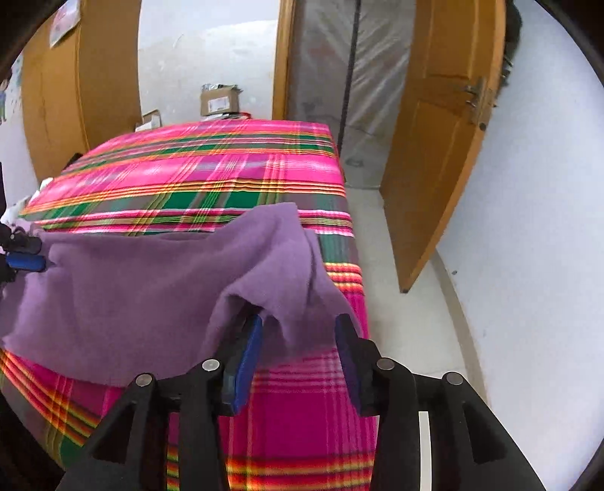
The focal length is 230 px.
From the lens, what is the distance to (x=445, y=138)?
710 mm

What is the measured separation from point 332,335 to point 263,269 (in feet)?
0.203

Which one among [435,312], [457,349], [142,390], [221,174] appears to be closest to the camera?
[142,390]

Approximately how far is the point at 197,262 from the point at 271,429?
0.124 meters

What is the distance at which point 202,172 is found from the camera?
11.94 inches

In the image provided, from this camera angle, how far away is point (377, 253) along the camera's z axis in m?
1.277

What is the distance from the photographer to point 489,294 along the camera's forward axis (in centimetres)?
73.6

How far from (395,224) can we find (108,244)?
1388mm

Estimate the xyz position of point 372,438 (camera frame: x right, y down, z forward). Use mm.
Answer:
(40, 100, 98)

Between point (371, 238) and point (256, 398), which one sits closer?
point (256, 398)

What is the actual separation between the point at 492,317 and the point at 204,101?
178.8 centimetres

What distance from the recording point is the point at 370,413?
66 mm

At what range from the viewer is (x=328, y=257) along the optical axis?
0.649 ft

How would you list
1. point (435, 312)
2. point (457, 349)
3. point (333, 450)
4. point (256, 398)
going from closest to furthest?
1. point (333, 450)
2. point (256, 398)
3. point (457, 349)
4. point (435, 312)

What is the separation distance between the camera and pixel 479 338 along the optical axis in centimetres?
74.5

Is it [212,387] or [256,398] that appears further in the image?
[256,398]

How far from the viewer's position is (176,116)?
1.171 metres

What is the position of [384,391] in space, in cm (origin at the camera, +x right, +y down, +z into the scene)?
(3.0, 4.7, 7.0)

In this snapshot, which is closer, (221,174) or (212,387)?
(212,387)

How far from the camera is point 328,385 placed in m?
0.122

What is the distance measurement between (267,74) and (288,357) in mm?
1454

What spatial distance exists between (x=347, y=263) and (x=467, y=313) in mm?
1029

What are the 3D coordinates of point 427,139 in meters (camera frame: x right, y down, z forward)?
(0.607, -0.574, 0.887)
